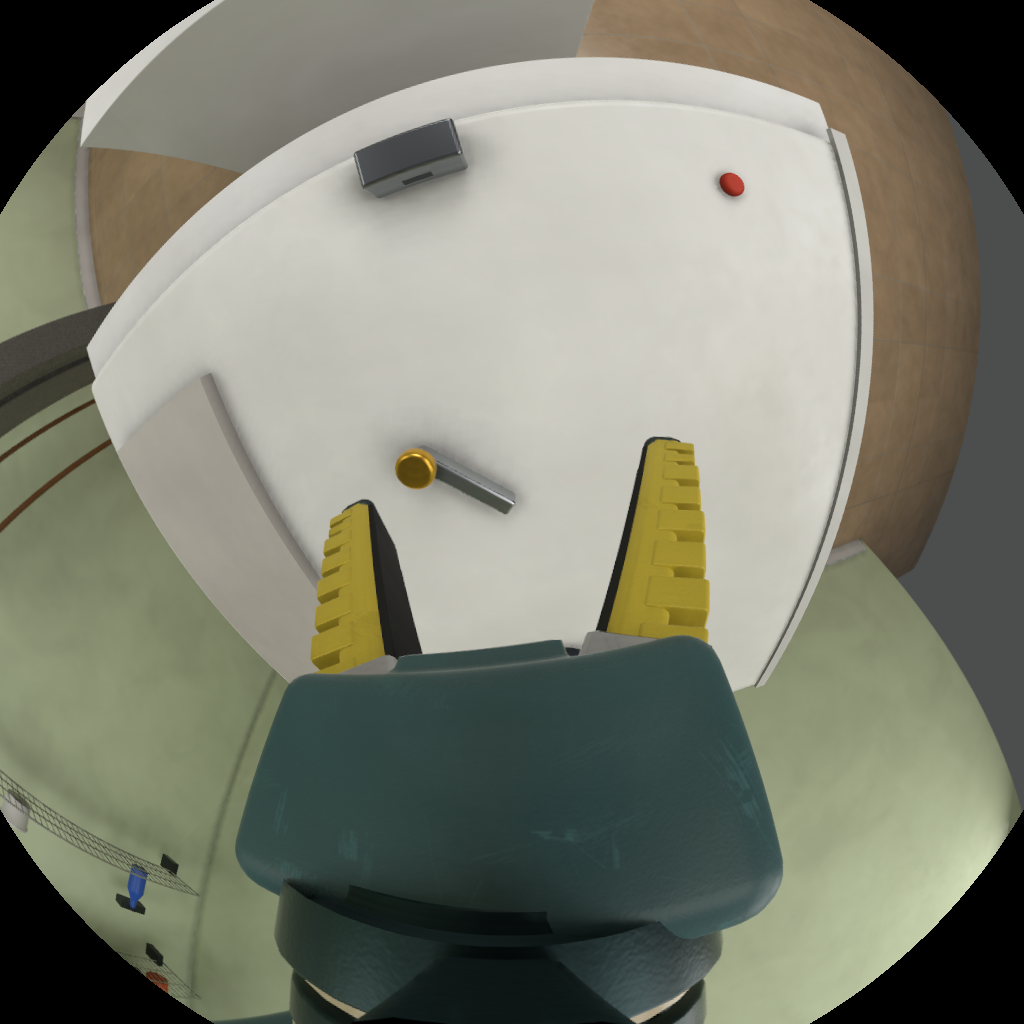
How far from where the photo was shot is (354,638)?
0.246ft

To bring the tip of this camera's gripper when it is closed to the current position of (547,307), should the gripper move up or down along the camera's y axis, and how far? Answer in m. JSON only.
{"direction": "up", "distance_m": 0.120}

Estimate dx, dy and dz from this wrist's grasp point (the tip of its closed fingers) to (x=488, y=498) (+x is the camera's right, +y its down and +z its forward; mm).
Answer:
(-15, -4, 114)

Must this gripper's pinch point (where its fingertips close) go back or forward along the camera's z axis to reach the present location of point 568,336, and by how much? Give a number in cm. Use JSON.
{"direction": "forward", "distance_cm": 6.4}

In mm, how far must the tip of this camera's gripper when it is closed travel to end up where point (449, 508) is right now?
143

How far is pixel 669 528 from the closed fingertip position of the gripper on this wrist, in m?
0.072

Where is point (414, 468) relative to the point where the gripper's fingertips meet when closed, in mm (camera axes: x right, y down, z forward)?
(-61, -23, 83)

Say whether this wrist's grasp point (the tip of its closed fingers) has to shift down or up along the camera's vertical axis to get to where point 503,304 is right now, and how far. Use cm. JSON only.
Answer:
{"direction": "up", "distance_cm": 12.2}

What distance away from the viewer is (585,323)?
19.9cm

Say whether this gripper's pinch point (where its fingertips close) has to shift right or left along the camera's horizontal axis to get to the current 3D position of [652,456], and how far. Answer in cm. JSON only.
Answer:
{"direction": "right", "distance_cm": 4.8}

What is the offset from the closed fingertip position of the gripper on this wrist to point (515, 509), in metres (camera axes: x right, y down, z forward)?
(0.004, 0.003, 0.136)

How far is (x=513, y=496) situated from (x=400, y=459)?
8.7 centimetres

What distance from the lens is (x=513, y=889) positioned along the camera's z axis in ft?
0.075

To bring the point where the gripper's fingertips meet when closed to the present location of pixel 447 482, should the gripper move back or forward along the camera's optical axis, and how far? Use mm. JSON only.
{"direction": "forward", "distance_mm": 107}

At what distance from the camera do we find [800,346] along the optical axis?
0.192m

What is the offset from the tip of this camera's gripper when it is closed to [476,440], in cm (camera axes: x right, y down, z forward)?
(-2.3, -4.4, 10.4)

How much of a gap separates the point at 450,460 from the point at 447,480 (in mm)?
15

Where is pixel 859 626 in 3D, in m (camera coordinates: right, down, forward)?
(1.670, 0.550, 1.068)

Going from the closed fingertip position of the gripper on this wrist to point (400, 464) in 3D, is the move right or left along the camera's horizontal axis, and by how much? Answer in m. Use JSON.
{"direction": "left", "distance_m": 0.070}
